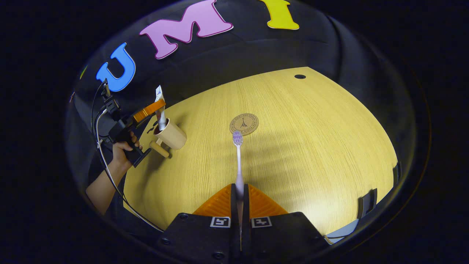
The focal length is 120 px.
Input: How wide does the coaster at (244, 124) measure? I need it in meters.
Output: The coaster at (244, 124): about 0.091 m.
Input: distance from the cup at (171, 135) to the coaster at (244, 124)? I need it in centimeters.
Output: That's roughly 23.3 cm.
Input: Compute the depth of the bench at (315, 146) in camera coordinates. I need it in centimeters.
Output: I'd say 22.4 cm.
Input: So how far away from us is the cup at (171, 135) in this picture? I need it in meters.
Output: I'd say 0.337 m.
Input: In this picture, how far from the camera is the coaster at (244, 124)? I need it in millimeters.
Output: Roughly 350 mm from the viewpoint.
